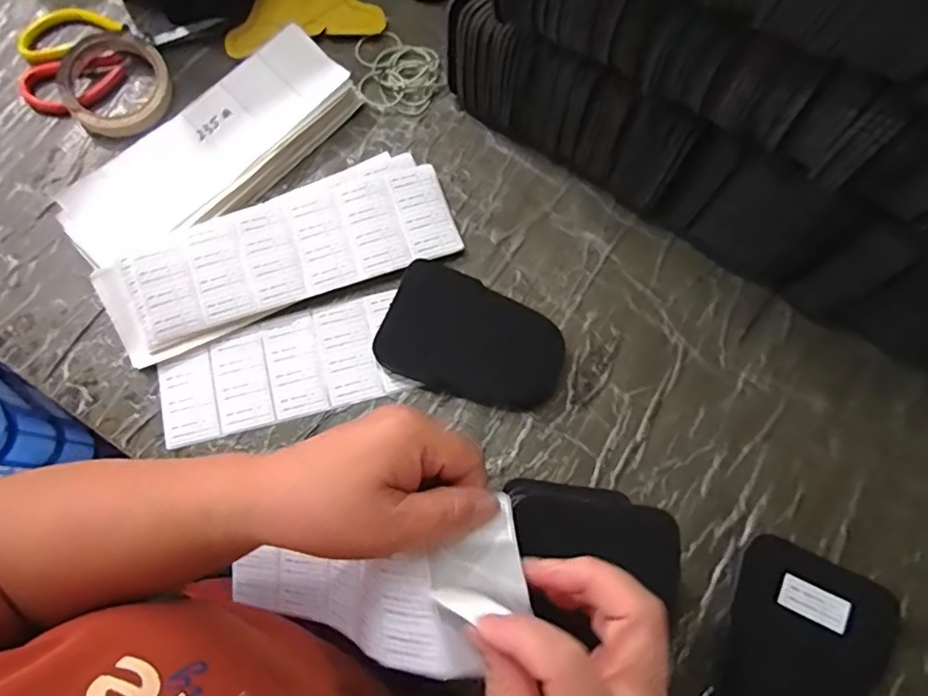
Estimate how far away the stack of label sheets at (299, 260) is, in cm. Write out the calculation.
Edge pixels: (109, 317), (444, 194)
True span ≈ 29.1 cm
Span in pixels = √((444 − 109)² + (317 − 194)²) = 357 px
Focal length ≈ 580 px
Distance = focal length × true span ÷ span in pixels = 580 × 29.1 ÷ 357 = 47.3 cm
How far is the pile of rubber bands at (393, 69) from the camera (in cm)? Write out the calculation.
Edge pixels: (356, 85), (444, 84)
True span ≈ 7.9 cm
Span in pixels = √((444 − 356)² + (85 − 84)²) = 88 px
Distance = focal length × true span ÷ span in pixels = 580 × 7.9 ÷ 88 = 52.1 cm
